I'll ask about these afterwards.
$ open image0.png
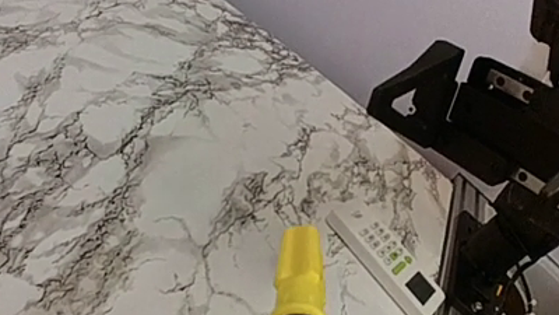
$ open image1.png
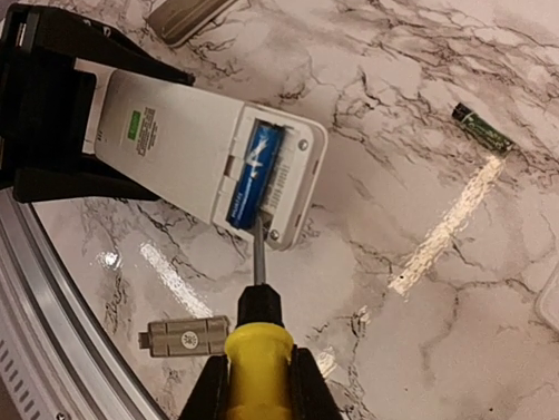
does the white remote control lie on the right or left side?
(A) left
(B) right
A

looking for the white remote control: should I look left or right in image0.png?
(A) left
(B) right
B

